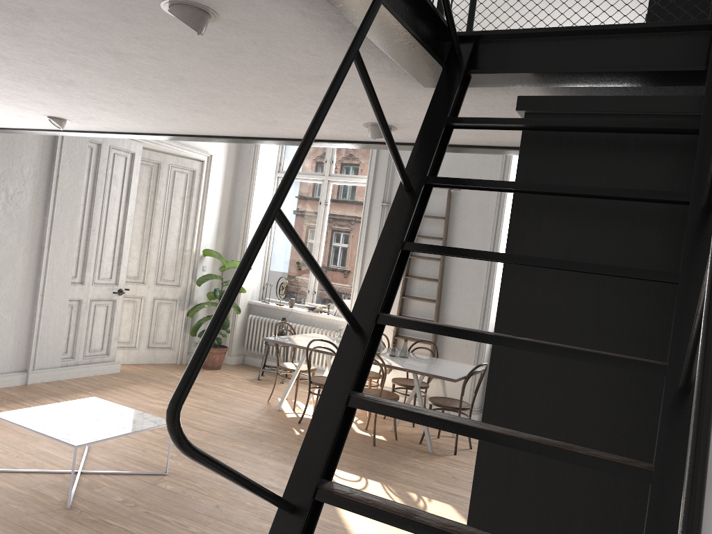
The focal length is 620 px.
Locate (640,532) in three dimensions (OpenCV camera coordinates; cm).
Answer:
(85, 78, 185)

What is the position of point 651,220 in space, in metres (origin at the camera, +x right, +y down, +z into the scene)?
(0.90, -0.16, 1.87)

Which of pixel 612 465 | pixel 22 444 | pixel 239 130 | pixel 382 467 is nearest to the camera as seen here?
pixel 612 465

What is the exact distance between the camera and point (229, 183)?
8973 millimetres

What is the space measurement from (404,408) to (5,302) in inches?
230

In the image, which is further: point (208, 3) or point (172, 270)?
point (172, 270)

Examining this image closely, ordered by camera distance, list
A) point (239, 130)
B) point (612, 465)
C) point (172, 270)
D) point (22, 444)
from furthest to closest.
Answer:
point (172, 270)
point (22, 444)
point (239, 130)
point (612, 465)

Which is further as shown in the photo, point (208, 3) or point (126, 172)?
point (126, 172)

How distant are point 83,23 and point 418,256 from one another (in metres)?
5.81

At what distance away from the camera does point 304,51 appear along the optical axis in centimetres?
218

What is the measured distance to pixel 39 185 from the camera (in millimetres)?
6320

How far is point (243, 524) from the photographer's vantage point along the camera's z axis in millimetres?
3903

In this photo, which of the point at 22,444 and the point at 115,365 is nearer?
the point at 22,444

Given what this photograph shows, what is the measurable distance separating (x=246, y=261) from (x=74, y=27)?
1578 millimetres

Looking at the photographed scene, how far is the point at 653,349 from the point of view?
1.85m

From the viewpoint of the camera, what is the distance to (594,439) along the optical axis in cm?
191

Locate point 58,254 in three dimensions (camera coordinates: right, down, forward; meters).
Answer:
(-3.19, -0.19, 6.62)

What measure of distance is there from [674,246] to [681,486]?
823 millimetres

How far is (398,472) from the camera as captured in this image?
528 centimetres

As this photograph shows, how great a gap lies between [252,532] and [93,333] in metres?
4.28

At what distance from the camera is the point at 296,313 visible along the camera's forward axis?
882cm

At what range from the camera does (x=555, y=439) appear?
196 cm

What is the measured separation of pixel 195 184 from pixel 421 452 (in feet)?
15.6
